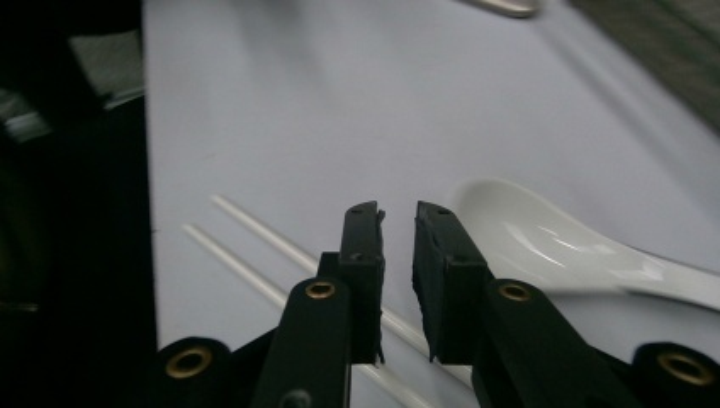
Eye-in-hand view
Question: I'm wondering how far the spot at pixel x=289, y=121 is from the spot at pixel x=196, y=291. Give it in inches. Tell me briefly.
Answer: Between the spot at pixel x=196, y=291 and the spot at pixel x=289, y=121, the distance is 3.8 in.

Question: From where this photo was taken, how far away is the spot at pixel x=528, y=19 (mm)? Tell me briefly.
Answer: The z-distance from the camera to the spot at pixel x=528, y=19 is 220 mm.

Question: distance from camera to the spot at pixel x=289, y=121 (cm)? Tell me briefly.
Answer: In camera coordinates, the spot at pixel x=289, y=121 has a depth of 19.9 cm.

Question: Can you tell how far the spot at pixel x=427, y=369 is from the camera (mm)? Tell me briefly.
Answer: The spot at pixel x=427, y=369 has a depth from the camera of 132 mm.

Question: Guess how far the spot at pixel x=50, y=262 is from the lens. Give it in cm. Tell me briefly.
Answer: The estimated depth of the spot at pixel x=50, y=262 from the camera is 19.4 cm.

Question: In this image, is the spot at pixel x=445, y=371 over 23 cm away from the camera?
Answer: Nope.

